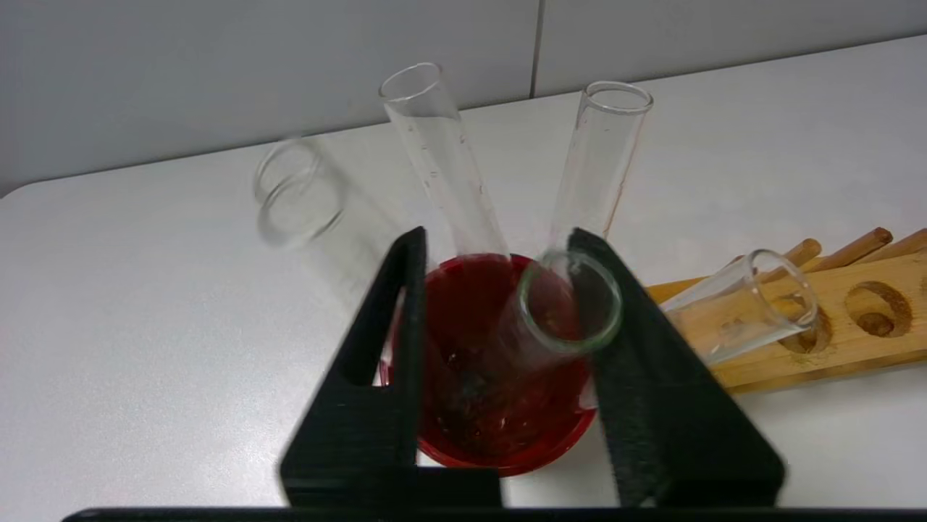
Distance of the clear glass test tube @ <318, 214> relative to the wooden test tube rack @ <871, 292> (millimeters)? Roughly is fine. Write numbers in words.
two hundred ninety-one millimetres
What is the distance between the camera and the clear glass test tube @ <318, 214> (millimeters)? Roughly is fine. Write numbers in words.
three hundred fifteen millimetres
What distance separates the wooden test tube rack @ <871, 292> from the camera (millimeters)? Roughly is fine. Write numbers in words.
one hundred seventy-seven millimetres
